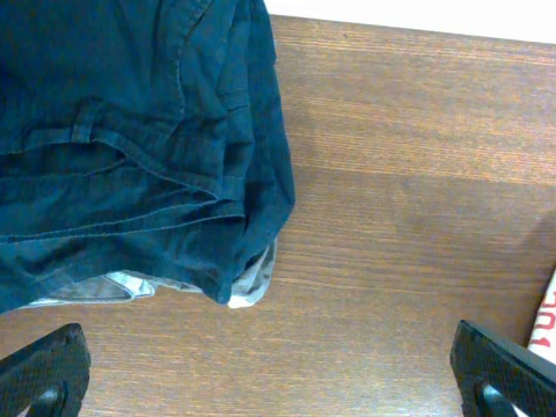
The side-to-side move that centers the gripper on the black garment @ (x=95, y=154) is 12 centimeters to the left.
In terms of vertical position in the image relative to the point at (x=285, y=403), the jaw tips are further up.
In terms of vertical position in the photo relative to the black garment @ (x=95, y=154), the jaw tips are further down.
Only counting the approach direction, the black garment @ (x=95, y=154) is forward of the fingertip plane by 18 centimeters.
